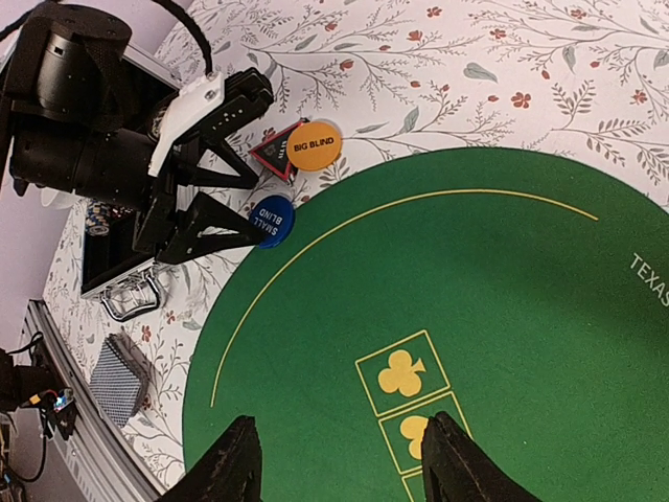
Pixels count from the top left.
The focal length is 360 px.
Operator: How far from the camera would you say the orange disc is?
A) 29.8cm B) 42.9cm
Robot: A
Operator: Can the hand, opened 3cm, get around the orange disc?
A) Yes B) No
Robot: B
